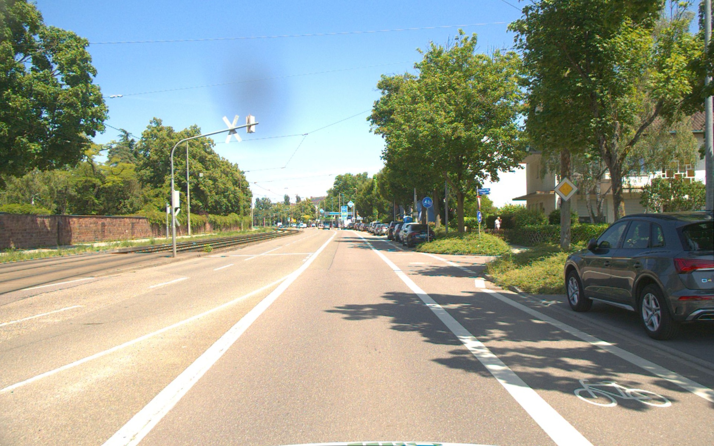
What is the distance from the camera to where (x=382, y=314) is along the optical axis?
33.4ft

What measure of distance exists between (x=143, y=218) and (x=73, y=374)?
56.6 m

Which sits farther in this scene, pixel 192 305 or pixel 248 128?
pixel 248 128

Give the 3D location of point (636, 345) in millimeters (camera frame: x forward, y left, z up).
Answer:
(7866, -3584, -1570)

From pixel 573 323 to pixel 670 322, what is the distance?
6.47ft

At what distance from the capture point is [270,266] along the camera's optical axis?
22206 millimetres

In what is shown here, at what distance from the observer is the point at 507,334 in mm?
8552

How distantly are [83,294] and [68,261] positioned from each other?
1448 cm

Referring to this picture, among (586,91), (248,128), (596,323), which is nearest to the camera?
(596,323)

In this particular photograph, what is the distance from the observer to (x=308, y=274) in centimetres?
1817

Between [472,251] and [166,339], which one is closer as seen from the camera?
[166,339]

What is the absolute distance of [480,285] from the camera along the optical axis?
51.7ft

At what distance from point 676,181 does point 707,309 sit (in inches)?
1113

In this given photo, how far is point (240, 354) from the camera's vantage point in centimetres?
705

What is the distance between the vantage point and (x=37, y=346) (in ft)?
25.9

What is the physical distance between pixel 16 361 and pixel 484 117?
33764mm

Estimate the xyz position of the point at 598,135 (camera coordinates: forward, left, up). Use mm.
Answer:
(16478, -6476, 2207)

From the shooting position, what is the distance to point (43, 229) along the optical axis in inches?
1573

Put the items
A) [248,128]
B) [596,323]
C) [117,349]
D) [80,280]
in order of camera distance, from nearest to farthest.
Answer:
1. [117,349]
2. [596,323]
3. [80,280]
4. [248,128]

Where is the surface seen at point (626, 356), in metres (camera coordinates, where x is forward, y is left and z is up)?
(7.09, -3.12, -1.55)

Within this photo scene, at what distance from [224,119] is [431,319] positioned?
2067 centimetres

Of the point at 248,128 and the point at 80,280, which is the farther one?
the point at 248,128

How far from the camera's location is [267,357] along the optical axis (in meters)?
6.89
